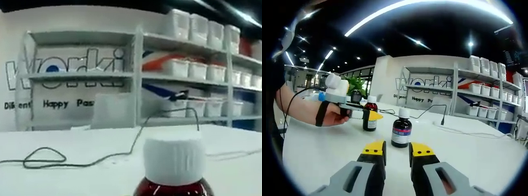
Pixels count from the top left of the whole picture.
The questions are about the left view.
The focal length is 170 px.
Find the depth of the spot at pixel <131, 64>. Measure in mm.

Looks like 2406 millimetres.

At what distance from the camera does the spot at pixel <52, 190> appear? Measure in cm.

Estimated at 22.8 centimetres.

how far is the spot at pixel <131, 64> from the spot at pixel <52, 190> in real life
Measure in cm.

226.5 centimetres or so.

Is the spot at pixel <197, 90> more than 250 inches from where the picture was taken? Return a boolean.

false

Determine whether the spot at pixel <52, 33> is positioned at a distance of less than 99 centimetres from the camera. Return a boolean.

false

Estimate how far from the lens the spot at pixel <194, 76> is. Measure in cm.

The depth is 227.4 centimetres.

